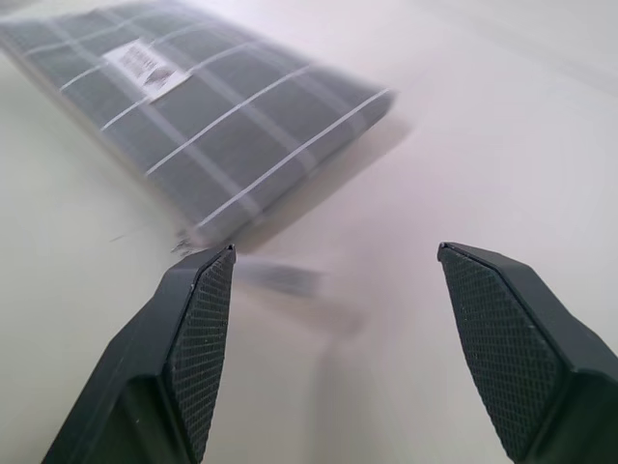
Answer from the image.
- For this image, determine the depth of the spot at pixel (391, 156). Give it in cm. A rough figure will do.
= 19
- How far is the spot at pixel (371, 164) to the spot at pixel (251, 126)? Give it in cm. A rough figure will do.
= 6
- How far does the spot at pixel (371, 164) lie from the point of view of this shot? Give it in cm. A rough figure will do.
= 19
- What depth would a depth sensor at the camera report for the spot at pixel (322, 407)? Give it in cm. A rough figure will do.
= 12
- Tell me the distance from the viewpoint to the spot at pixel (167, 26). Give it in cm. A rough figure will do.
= 22
